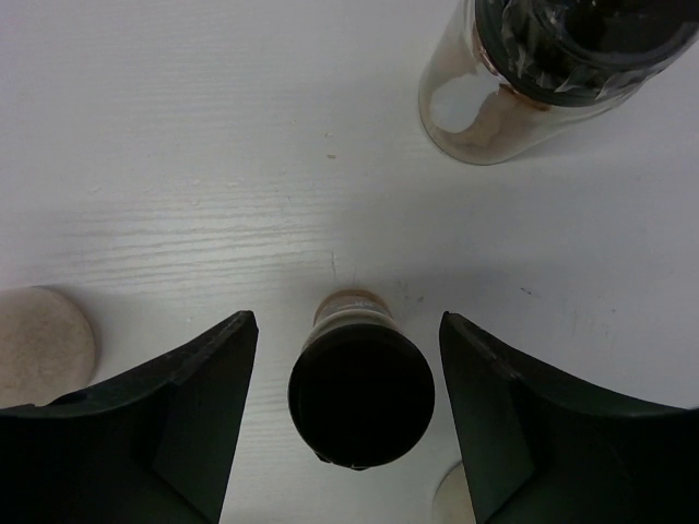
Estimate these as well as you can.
Question: For this image, is the surface at 522,340 less than 40 cm away from the camera?
[A] Yes [B] No
Answer: [A]

Question: What is the depth value of the surface at 224,239?
[A] 46 cm [B] 22 cm
Answer: [B]

Question: How far is the surface at 317,356 from me, looking through this camera?
[A] 12 cm [B] 6 cm
Answer: [A]

Question: The surface at 23,177 closer than 9 cm to the lens?
[A] Yes [B] No
Answer: [B]

Question: How far away from the viewer does the surface at 448,486 sit?
[A] 32 cm [B] 68 cm [C] 47 cm [D] 22 cm
Answer: [D]

Question: In this picture, how far from the camera is the surface at 198,370?
[A] 19 cm [B] 40 cm [C] 5 cm [D] 9 cm
Answer: [D]

